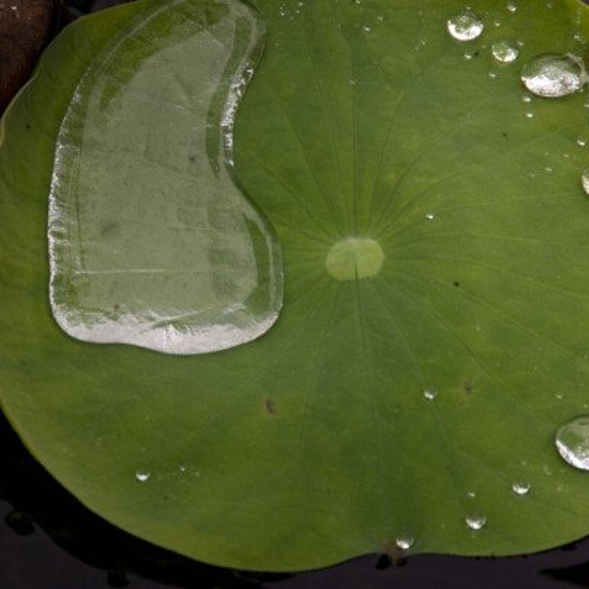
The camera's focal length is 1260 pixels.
> Tell me if the green lily pad is beyond 100 millimeters from the camera.
Yep
> Tell me if the curved water film is beyond 160 millimeters from the camera.
Yep
> Tell me if the surface at (326, 370) is beyond 100 millimeters from the camera.
Yep
> Tell me if the surface at (179, 331) is beyond 140 millimeters from the camera.
Yep
> Tell me if the surface at (209, 488) is beyond 700 millimeters from the camera.
Nope
> Tell me if the surface at (559, 132) is beyond 100 millimeters from the camera.
Yep
> Next, the distance between the green lily pad near (370, 265) and the curved water film near (161, 190). (in millimeters) Just the number.
55
